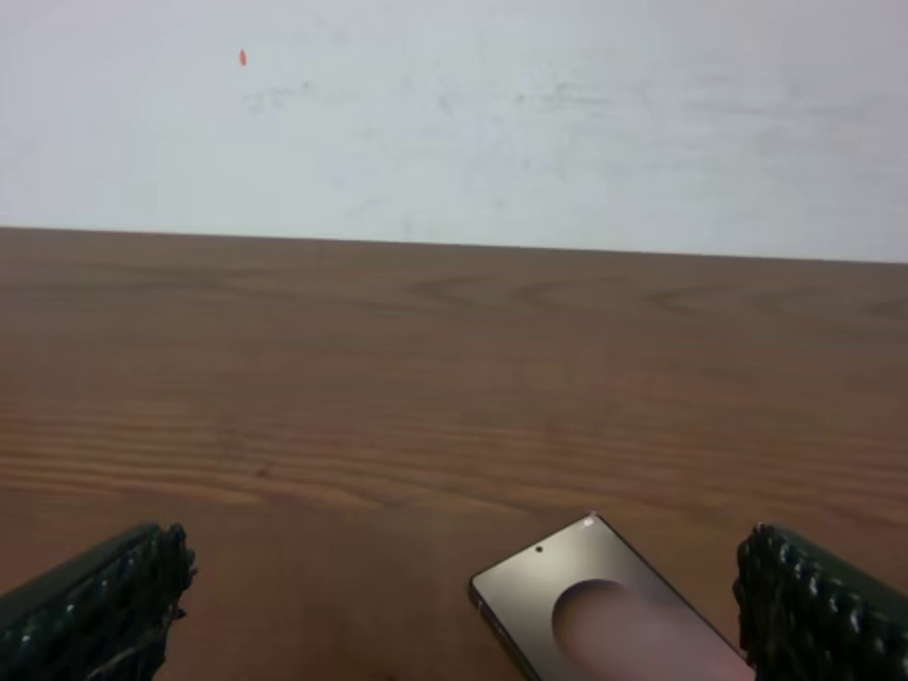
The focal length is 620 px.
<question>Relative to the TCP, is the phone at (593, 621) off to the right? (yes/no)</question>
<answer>yes</answer>
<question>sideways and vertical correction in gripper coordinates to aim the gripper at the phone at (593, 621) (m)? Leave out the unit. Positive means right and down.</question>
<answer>[0.055, 0.148]</answer>
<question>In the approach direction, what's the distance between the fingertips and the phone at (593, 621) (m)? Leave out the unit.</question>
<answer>0.110</answer>
